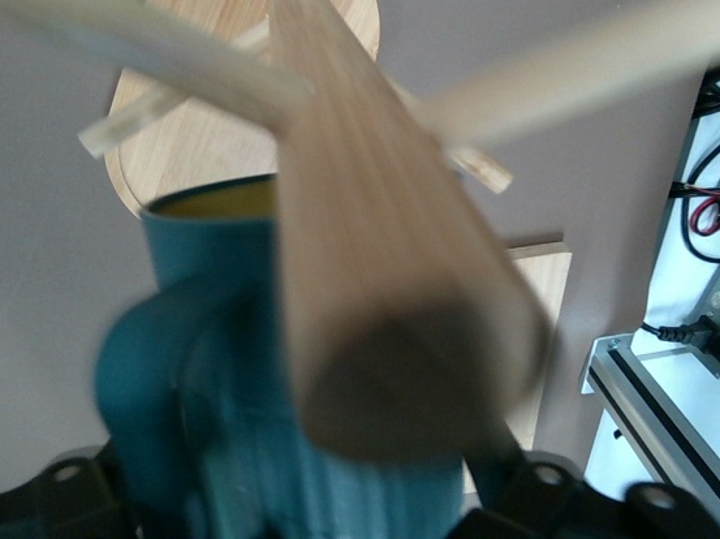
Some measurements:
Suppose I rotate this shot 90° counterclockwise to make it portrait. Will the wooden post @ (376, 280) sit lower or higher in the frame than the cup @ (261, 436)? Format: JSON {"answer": "higher"}
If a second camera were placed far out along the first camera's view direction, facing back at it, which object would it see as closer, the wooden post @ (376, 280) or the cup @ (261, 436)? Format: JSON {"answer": "the cup"}
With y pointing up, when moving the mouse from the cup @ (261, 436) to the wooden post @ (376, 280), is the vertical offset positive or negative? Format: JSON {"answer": "positive"}
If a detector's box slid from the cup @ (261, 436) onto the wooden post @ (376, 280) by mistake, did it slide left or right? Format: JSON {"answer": "right"}
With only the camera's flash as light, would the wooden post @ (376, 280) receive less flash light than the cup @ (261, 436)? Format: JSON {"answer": "no"}
